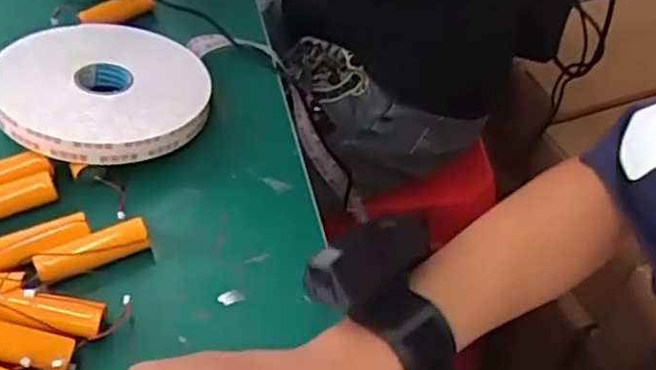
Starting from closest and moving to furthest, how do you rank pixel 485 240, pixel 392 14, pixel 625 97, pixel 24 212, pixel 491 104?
pixel 485 240, pixel 24 212, pixel 392 14, pixel 491 104, pixel 625 97

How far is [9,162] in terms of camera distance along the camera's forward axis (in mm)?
484

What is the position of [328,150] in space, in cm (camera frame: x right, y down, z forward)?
(0.1, -3.3, 64.8)

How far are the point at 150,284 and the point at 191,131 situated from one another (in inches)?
5.10

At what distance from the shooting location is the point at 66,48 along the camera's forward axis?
1.811 feet

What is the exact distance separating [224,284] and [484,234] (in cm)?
17.3

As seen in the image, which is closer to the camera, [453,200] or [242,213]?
[242,213]

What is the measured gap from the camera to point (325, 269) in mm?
331

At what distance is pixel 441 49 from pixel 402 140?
10.7cm

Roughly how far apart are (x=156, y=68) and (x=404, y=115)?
0.239 m

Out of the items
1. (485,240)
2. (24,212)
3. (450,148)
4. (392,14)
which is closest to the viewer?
(485,240)

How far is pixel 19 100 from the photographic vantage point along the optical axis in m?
0.486

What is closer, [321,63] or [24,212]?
[24,212]

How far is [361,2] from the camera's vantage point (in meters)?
0.636

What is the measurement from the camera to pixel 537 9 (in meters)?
0.700

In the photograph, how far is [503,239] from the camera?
388 millimetres

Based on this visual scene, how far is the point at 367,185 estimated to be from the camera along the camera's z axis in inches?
27.70

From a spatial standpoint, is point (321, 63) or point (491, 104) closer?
point (321, 63)

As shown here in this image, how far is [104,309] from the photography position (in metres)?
0.412

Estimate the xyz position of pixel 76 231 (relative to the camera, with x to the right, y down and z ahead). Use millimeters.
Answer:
(-164, 30, 450)

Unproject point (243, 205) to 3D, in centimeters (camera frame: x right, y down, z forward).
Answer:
(-6.1, 1.5, 49.4)

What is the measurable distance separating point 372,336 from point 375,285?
2.6 centimetres

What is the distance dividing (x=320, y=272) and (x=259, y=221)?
6.21 inches
